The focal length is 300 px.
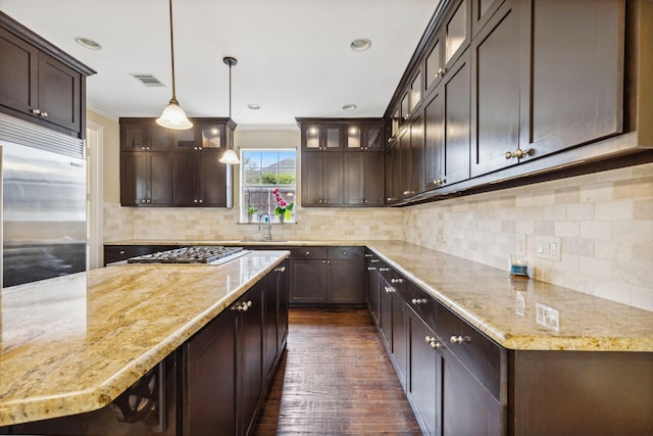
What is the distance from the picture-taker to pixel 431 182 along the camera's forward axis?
2295mm

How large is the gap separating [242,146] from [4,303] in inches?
157

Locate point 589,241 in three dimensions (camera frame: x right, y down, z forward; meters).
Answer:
(1.11, 0.10, 1.28)

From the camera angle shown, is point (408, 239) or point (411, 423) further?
point (408, 239)

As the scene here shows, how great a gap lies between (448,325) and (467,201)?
4.71 feet

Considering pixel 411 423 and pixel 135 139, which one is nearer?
pixel 411 423

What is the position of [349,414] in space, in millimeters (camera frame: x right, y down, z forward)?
(147, 1258, 1945)

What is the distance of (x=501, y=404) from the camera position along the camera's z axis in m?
0.87

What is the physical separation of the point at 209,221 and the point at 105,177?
147 cm

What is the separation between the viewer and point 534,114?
113cm

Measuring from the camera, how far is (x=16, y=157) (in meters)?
2.15

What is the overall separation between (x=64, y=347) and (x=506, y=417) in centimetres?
118

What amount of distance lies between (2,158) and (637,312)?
11.5 ft

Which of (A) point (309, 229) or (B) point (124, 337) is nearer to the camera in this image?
(B) point (124, 337)

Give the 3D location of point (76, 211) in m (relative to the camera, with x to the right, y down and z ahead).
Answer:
(-2.18, -0.05, 2.63)

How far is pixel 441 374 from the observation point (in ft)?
4.41

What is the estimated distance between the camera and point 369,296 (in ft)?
12.4

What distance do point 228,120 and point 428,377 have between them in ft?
13.3

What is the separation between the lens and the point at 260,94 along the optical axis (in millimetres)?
3559

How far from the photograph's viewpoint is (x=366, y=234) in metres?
4.66

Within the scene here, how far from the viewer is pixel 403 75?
3029 mm

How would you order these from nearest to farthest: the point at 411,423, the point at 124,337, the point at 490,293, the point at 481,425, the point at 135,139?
1. the point at 124,337
2. the point at 481,425
3. the point at 490,293
4. the point at 411,423
5. the point at 135,139

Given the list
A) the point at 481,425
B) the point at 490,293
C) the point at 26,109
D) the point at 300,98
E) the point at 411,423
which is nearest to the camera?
the point at 481,425
